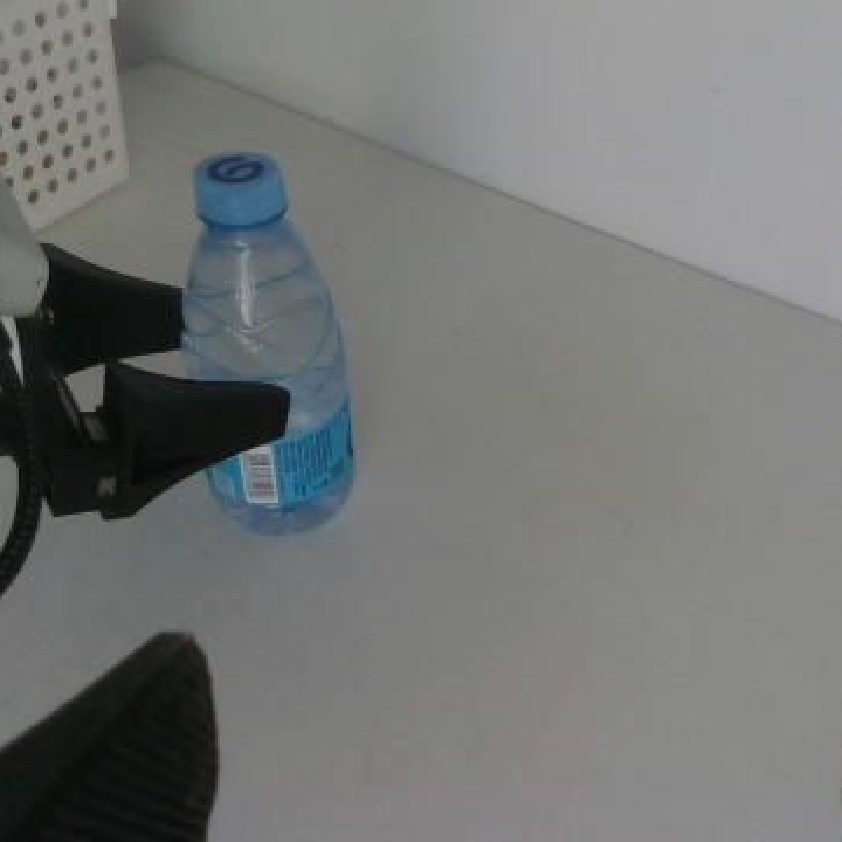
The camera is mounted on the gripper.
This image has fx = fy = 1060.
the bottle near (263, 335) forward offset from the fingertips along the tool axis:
29.0 centimeters
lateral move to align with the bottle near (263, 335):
Left 9.2 centimeters
